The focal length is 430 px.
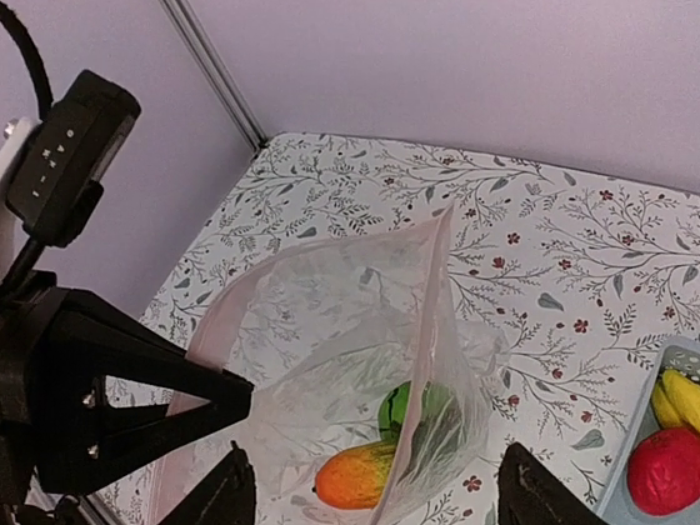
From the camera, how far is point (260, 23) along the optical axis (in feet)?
1.935

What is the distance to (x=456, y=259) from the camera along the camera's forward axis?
1.676 feet

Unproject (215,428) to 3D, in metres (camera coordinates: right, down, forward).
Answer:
(-0.054, 0.066, 0.155)

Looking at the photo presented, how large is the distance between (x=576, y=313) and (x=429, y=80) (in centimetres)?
36.2

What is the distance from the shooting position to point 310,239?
0.616m

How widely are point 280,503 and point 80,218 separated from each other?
39.9cm

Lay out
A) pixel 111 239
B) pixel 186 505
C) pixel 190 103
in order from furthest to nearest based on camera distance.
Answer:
pixel 190 103 → pixel 111 239 → pixel 186 505

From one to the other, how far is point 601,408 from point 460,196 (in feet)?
1.083

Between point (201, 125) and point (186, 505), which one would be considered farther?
point (201, 125)

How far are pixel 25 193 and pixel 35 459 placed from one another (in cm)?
8.2

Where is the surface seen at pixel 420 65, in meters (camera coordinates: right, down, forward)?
(0.094, -0.268, 0.532)

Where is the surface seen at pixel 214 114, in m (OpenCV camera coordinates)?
(-0.260, -0.279, 0.750)

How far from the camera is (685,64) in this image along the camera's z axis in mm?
328

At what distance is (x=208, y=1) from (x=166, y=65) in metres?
0.130

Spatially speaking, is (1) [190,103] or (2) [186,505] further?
(1) [190,103]

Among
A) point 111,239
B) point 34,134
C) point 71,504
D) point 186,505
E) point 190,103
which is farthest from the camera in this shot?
point 190,103

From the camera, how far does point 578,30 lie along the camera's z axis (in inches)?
14.83

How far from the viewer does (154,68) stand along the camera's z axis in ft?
2.020

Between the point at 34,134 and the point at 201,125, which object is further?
the point at 201,125

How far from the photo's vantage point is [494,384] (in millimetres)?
410

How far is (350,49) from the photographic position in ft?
1.850

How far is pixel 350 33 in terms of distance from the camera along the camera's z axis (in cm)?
53.7

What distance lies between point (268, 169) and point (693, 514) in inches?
31.06
